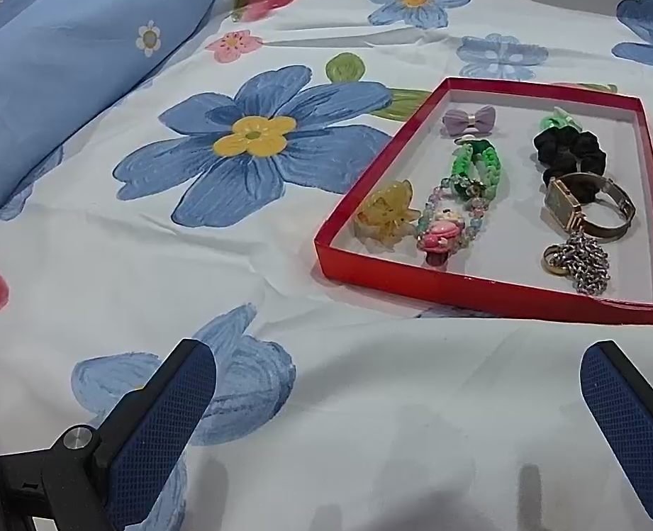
distance from camera to the spot at pixel <537, 114> ... 38.4 centimeters.
line length the spot at pixel <342, 286> to the spot at pixel <452, 247> ... 7.4 centimeters.
sensor-to-spot at pixel <266, 415> distance ... 16.1 centimeters.
